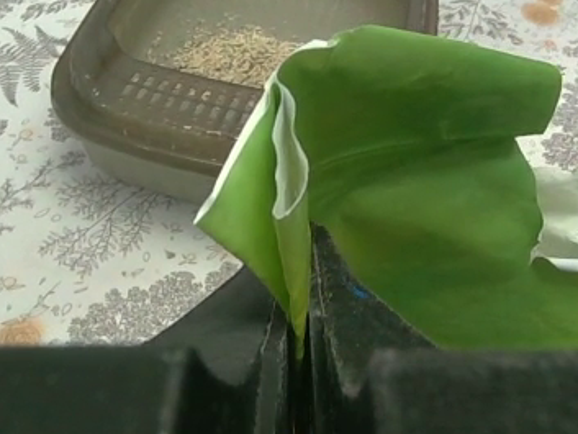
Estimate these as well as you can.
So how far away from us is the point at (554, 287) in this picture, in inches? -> 7.5 in.
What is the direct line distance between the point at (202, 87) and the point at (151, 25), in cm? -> 17.8 cm.
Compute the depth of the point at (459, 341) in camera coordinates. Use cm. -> 18.8 cm.
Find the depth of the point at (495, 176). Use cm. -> 17.3 cm.
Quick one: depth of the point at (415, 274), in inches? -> 6.9 in.
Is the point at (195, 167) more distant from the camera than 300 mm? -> Yep.
